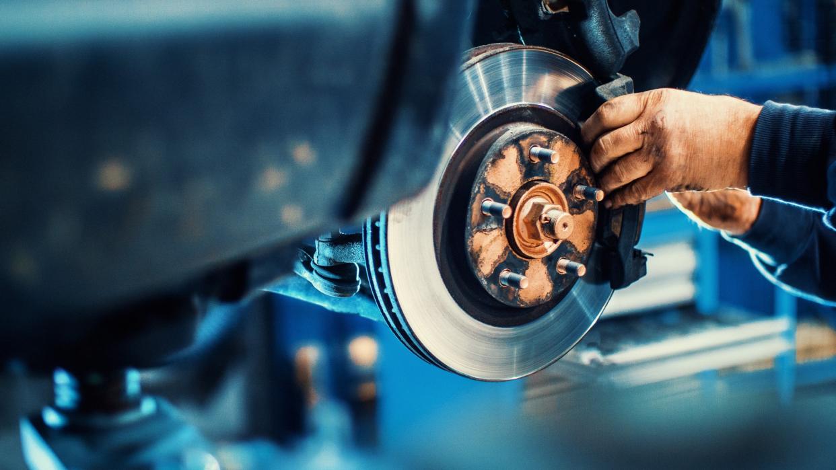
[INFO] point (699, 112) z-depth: 1.16m
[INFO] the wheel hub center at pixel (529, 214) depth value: 1.03m
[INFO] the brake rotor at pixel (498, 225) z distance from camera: 1.02m
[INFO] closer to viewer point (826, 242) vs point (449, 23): Point (449, 23)
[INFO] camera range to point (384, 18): 0.70m
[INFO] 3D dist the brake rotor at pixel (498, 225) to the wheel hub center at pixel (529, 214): 0.03m
